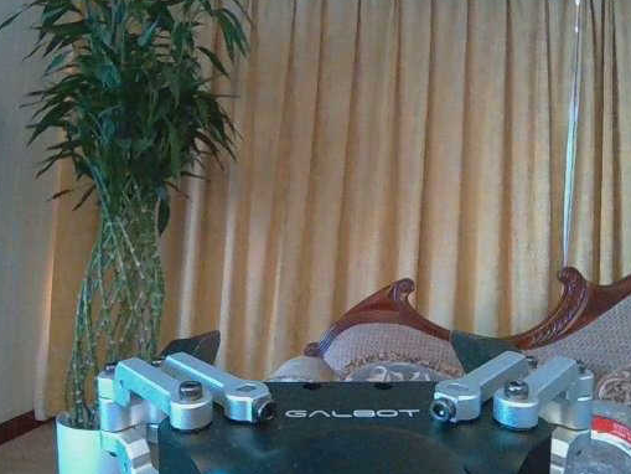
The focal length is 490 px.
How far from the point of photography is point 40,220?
239.1cm

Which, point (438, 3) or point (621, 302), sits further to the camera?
point (438, 3)

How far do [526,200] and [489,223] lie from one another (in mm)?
188

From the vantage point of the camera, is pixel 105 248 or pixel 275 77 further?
pixel 275 77

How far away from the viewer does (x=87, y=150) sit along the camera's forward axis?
1671mm

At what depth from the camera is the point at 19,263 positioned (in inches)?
89.57

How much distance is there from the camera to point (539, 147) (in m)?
2.149

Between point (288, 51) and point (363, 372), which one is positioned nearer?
point (363, 372)

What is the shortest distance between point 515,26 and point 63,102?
1.942 meters

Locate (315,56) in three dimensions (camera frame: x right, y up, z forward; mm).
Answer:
(1, 871, 2329)

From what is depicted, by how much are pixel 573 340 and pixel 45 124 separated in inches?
75.95

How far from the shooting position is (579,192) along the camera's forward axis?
211.3 centimetres

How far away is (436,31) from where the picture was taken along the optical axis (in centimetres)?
225.2

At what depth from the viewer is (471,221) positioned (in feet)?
7.197

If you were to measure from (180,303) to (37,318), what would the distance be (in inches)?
29.26

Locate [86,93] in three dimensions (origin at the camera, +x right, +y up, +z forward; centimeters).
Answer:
(-77.1, 48.2, 161.5)

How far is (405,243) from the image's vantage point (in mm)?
2229

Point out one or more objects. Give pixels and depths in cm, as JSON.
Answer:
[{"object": "bottle", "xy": [608, 469], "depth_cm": 30.8}]
